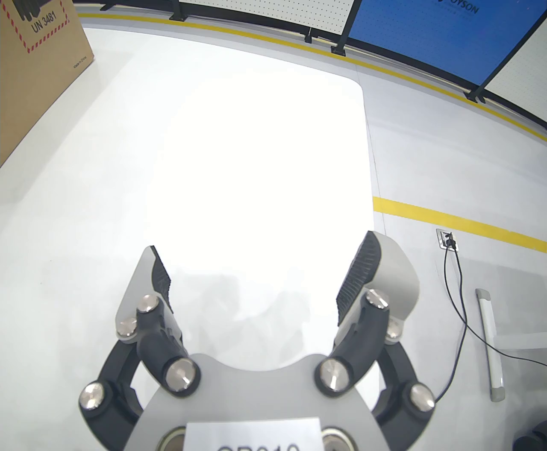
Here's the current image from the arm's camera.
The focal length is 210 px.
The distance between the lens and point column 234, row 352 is 18 centimeters.
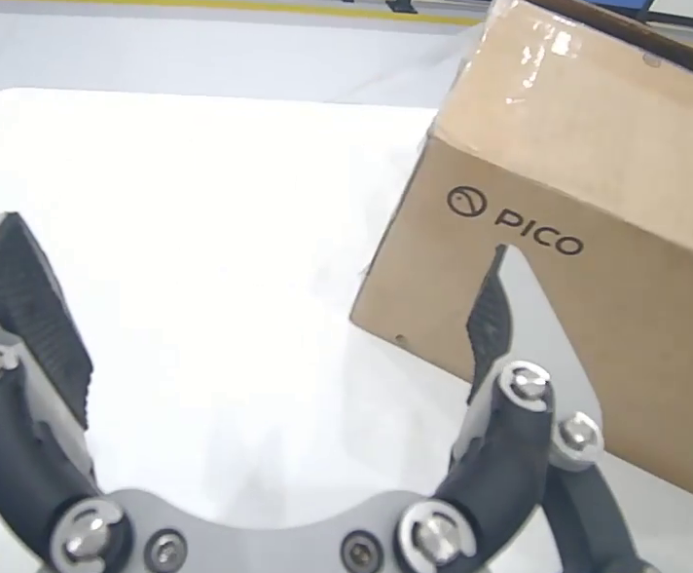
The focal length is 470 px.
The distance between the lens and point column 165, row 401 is 28 centimeters.
